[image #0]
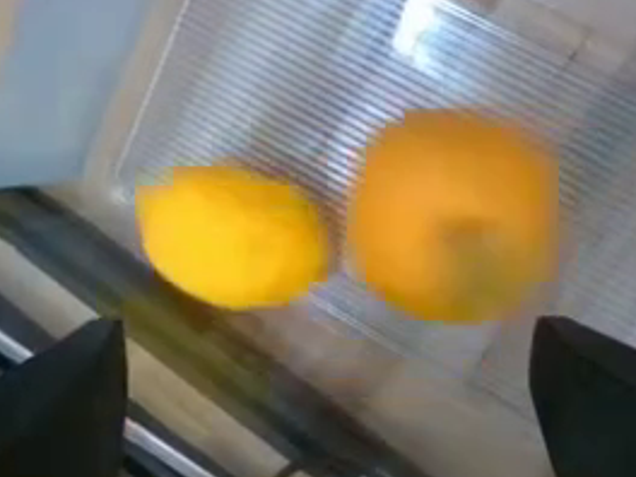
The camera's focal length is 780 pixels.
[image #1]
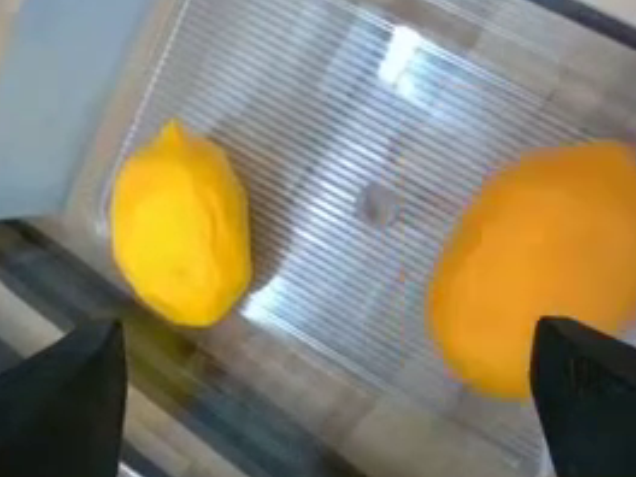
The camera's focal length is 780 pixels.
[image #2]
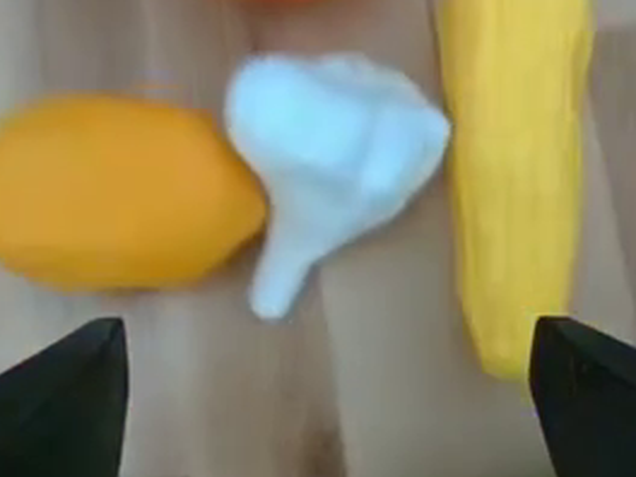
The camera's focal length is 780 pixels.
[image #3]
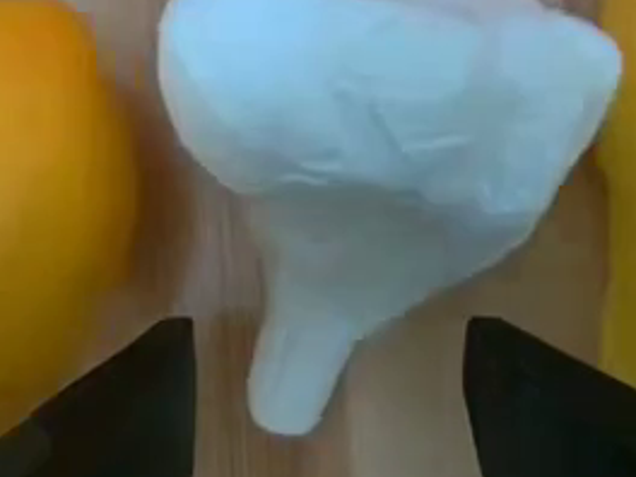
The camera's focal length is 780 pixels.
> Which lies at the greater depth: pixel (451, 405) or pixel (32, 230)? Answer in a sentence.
Of the pair pixel (451, 405) and pixel (32, 230), the one farther out is pixel (451, 405).
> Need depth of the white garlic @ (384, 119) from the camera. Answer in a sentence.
Looking through the camera, the white garlic @ (384, 119) is about 8.0 centimetres away.
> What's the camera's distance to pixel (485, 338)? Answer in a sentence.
Looking through the camera, pixel (485, 338) is about 10.1 centimetres away.
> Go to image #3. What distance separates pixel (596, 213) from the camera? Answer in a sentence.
The camera sees pixel (596, 213) at a depth of 13.3 centimetres.
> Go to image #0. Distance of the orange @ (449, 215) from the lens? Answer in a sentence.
Measured from the camera, the orange @ (449, 215) is 21.6 centimetres away.
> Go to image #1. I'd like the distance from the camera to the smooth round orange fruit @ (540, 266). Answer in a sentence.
The smooth round orange fruit @ (540, 266) has a depth from the camera of 22.1 centimetres.
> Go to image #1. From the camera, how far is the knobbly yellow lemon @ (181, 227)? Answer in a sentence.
The scene depth at the knobbly yellow lemon @ (181, 227) is 25.5 centimetres.
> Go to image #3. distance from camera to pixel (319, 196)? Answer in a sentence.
The scene depth at pixel (319, 196) is 8.5 centimetres.
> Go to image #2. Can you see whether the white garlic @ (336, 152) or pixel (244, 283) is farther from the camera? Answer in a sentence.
Between the white garlic @ (336, 152) and pixel (244, 283), the object deeper in the scene is pixel (244, 283).
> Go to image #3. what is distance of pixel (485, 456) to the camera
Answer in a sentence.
The photo places pixel (485, 456) at a depth of 9.9 centimetres.
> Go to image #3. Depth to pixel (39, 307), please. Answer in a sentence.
The scene depth at pixel (39, 307) is 9.2 centimetres.
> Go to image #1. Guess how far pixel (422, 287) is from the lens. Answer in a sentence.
Relative to the camera, pixel (422, 287) sits at a depth of 28.2 centimetres.
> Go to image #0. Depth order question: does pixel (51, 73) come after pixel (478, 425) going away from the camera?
no
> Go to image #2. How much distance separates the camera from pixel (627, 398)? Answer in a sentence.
Pixel (627, 398) sits 8.5 centimetres from the camera.
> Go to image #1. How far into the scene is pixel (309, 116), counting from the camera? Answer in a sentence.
Along the camera's viewing axis, pixel (309, 116) is 28.1 centimetres out.
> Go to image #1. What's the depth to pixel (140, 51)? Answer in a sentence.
The photo places pixel (140, 51) at a depth of 28.9 centimetres.
